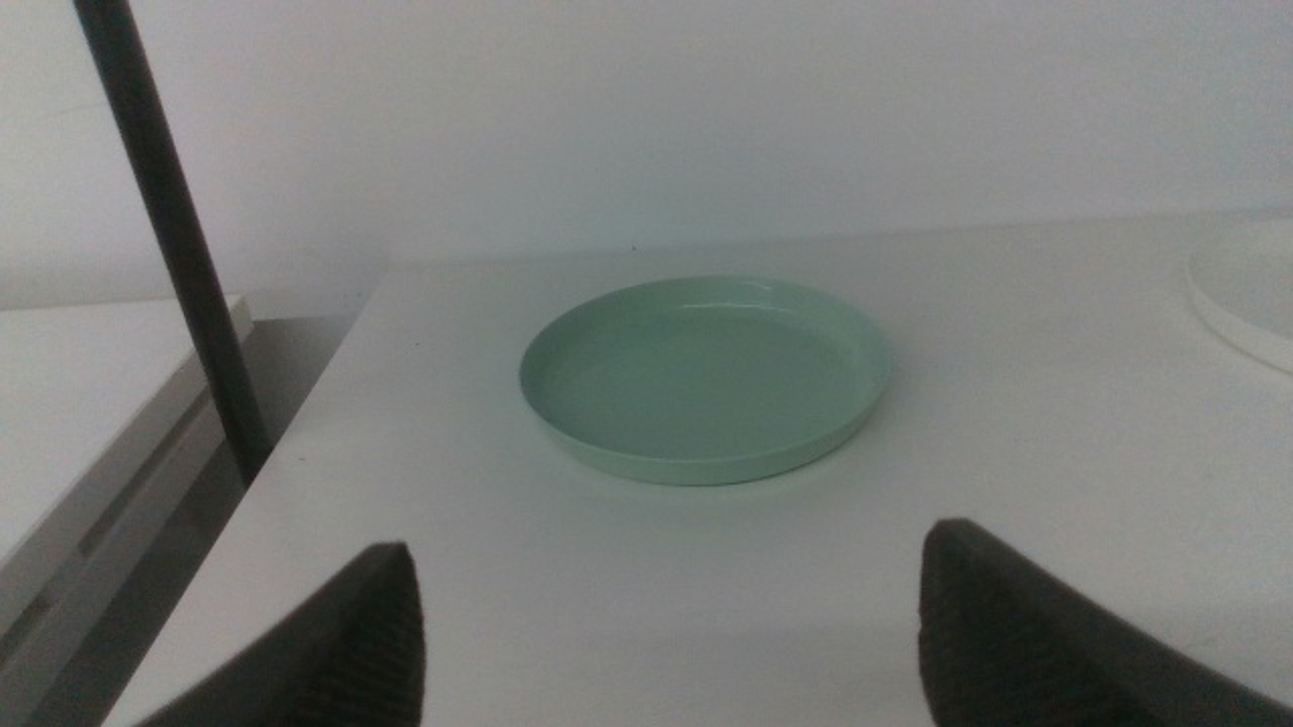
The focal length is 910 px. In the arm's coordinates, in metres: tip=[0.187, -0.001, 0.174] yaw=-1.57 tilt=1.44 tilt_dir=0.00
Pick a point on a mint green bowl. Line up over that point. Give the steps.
Mint green bowl: at (702, 380)
Going straight down, the gripper lands: below the picture
Error right in the picture ~ 0.022 m
Error up in the picture ~ 0.330 m
Picture right, in the arm's axes = (cos(yaw), sin(yaw)) = (cos(-1.57), sin(-1.57)) = (0.001, -1.000)
Picture up, in the arm's axes = (-sin(yaw), cos(yaw)) = (1.000, 0.001)
Move = error right * picture right + error up * picture up = 0.022 * (0.001, -1.000) + 0.330 * (1.000, 0.001) = (0.330, -0.022) m
New position = tip + move = (0.187, -0.001) + (0.330, -0.022) = (0.517, -0.023) m
Length of the move = sqrt(0.330**2 + (-0.022)**2) = 0.331 m
Already lined up (within 0.02 m)? 0.331 >= 0.02, so no
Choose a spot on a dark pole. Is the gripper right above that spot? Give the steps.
Dark pole: at (227, 356)
Going straight down, the gripper lands: below the picture
Error right in the picture ~ -0.203 m
Error up in the picture ~ 0.293 m
Picture right, in the arm's axes = (cos(yaw), sin(yaw)) = (cos(-1.57), sin(-1.57)) = (0.001, -1.000)
Picture up, in the arm's axes = (-sin(yaw), cos(yaw)) = (1.000, 0.001)
Move = error right * picture right + error up * picture up = -0.203 * (0.001, -1.000) + 0.293 * (1.000, 0.001) = (0.293, 0.203) m
New position = tip + move = (0.187, -0.001) + (0.293, 0.203) = (0.480, 0.202) m
Length of the move = sqrt(0.293**2 + 0.203**2) = 0.356 m
Lined up (within 0.02 m)? 0.356 >= 0.02, so no
